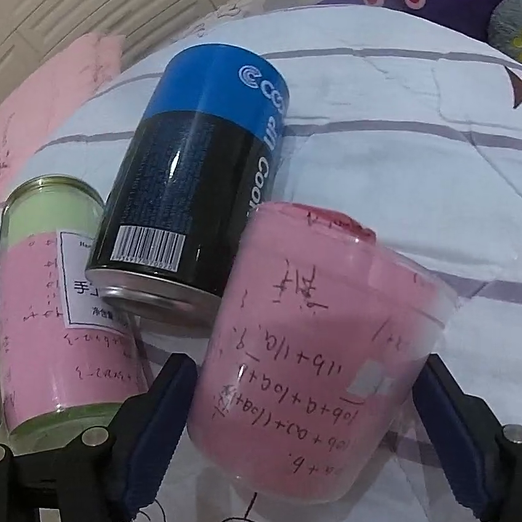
Horizontally in the image, is the pink cup at (328, 326) on the left or the right of the pink label at (64, 348)?
right
Is the pink cup at (328, 326) more than 100 mm in width?
No.
